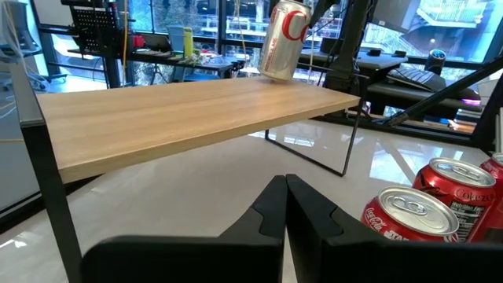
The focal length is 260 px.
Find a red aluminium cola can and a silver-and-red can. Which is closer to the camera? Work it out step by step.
Red aluminium cola can: pixel (451, 179), depth ≈ 24.0 cm
Silver-and-red can: pixel (291, 16), depth ≈ 39.2 cm
Compare the depths: 24.0 < 39.2
Answer: red aluminium cola can
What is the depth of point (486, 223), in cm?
29.0
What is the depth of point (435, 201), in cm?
19.9
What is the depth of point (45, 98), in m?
0.275
